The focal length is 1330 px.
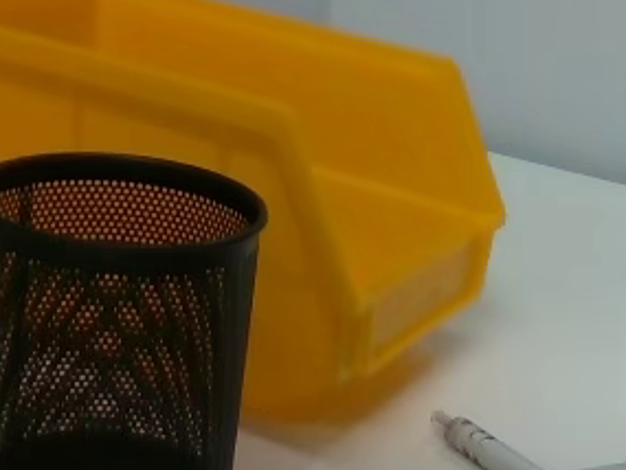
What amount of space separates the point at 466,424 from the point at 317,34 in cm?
19.0

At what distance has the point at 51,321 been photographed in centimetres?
36.4

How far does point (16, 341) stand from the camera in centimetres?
37.1

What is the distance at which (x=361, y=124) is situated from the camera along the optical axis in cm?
57.6

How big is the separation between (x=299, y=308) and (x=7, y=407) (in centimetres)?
11.8

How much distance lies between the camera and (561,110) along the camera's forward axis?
0.892 m

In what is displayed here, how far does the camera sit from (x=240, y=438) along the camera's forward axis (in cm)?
48.1

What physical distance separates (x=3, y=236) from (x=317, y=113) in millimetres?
246

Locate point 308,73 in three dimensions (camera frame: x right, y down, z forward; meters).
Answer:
(-0.002, -0.070, 0.582)

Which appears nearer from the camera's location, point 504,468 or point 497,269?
point 504,468

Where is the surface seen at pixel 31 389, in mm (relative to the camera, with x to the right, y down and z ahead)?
(-76, 42, 373)

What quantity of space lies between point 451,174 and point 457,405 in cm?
10.0

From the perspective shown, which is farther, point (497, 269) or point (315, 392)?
point (497, 269)

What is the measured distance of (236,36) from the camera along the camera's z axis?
595 millimetres

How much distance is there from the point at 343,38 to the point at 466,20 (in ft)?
1.141

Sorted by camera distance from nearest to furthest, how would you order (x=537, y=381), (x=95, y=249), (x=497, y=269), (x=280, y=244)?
1. (x=95, y=249)
2. (x=280, y=244)
3. (x=537, y=381)
4. (x=497, y=269)

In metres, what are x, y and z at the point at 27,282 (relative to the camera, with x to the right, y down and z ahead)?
(-0.074, 0.012, 0.361)

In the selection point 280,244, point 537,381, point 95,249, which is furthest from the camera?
point 537,381

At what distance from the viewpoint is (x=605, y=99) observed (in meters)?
0.878

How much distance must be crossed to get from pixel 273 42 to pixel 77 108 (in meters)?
0.125

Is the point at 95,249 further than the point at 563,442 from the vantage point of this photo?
No

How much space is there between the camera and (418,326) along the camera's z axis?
511mm

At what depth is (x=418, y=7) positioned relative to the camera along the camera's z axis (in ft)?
3.013
